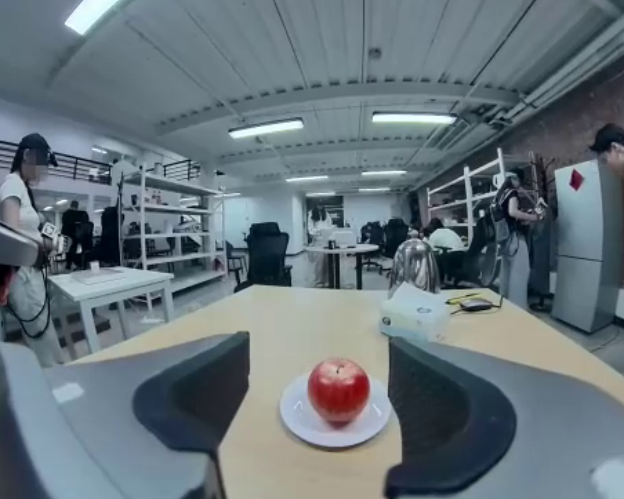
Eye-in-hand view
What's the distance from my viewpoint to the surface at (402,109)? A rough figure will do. Roughly 2.6 meters.
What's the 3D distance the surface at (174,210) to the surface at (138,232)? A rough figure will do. About 0.6 meters apart.
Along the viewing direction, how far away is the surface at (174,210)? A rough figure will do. It's about 2.9 meters away.
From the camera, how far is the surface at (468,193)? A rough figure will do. It's about 2.8 meters away.
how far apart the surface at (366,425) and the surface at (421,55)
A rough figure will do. roughly 2.8 meters
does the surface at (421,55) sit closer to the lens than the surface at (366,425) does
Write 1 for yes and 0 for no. 0
